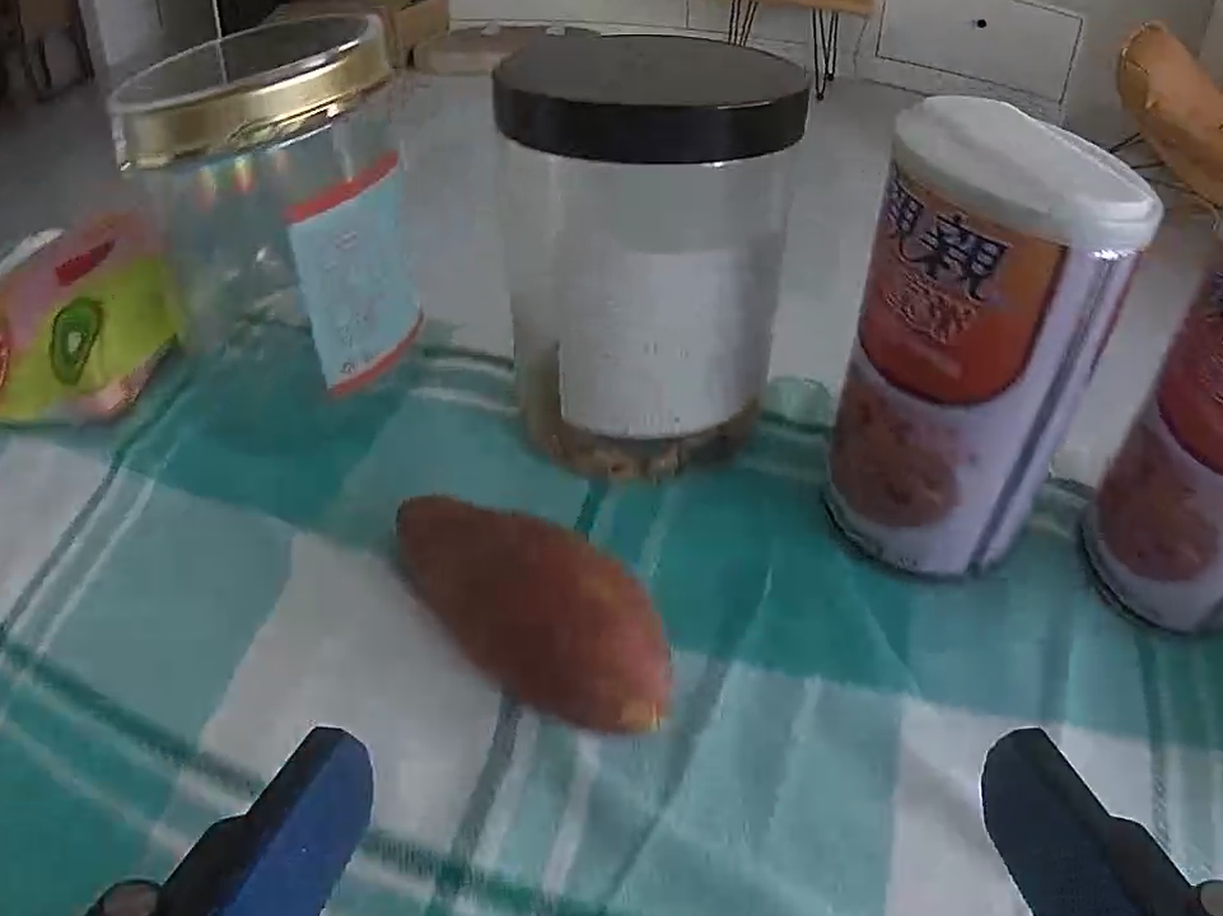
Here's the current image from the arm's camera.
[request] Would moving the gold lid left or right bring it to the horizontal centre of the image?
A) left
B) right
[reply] B
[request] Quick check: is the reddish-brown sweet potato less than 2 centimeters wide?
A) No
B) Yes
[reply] A
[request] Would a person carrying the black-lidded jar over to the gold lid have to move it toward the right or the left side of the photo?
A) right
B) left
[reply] B
